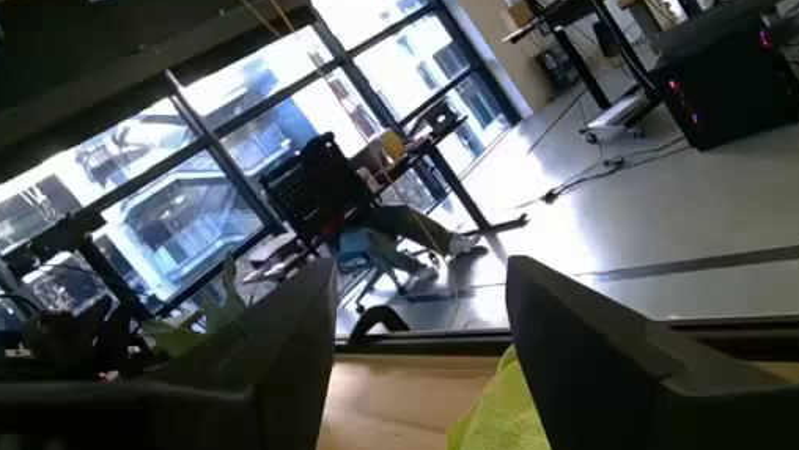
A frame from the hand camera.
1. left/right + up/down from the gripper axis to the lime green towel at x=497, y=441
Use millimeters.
right: 79, down: 251
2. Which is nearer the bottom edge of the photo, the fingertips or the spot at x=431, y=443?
the spot at x=431, y=443
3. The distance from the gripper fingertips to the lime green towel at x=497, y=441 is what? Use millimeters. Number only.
326
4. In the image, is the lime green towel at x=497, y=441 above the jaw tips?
no
